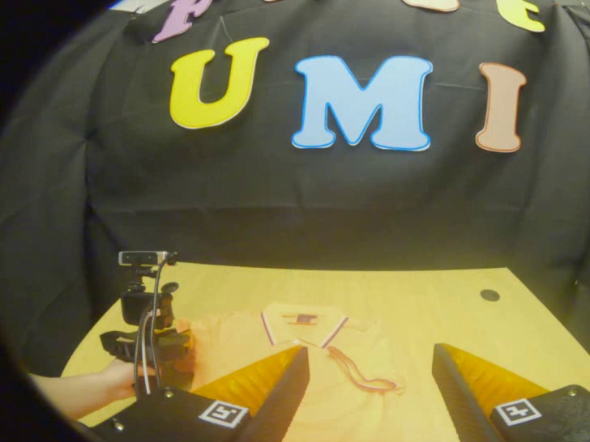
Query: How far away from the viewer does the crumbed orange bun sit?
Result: Not in frame
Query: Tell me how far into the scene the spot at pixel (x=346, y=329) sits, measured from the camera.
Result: Roughly 44.8 centimeters
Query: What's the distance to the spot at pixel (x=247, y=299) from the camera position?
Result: Roughly 58.1 centimeters
